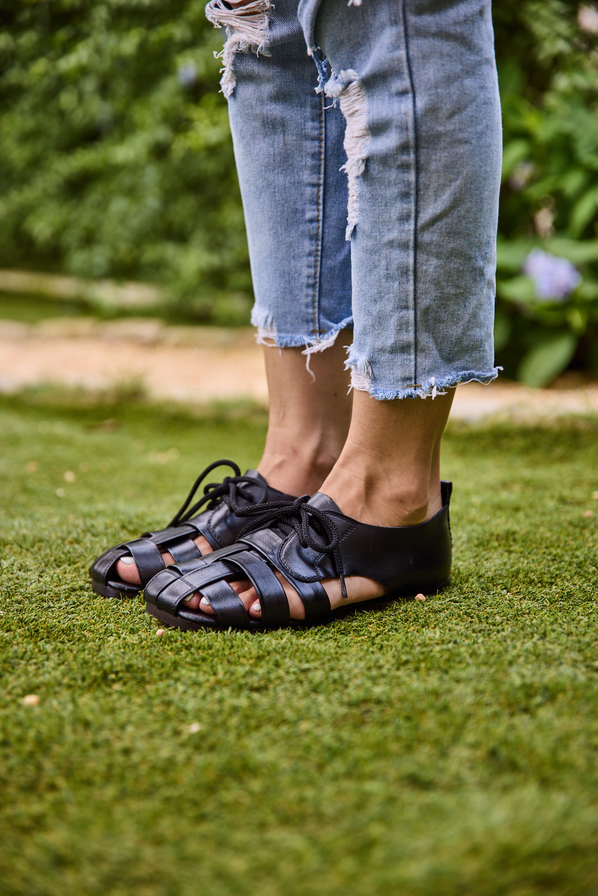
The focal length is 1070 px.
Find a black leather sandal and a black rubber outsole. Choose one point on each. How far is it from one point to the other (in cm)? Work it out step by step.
Black leather sandal: at (304, 565), depth ~ 86.5 cm
Black rubber outsole: at (299, 625), depth ~ 86.9 cm
Difference in the image plane ~ 4.9 cm
Depth difference = 86.9 - 86.5 = 0.4 cm
Distance = sqrt(difference in the image plane**2 + depth difference**2) = sqrt(4.9**2 + 0.4**2) = 4.9 cm
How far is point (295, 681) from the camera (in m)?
0.773
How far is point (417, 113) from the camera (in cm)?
79.5
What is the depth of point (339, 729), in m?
0.712
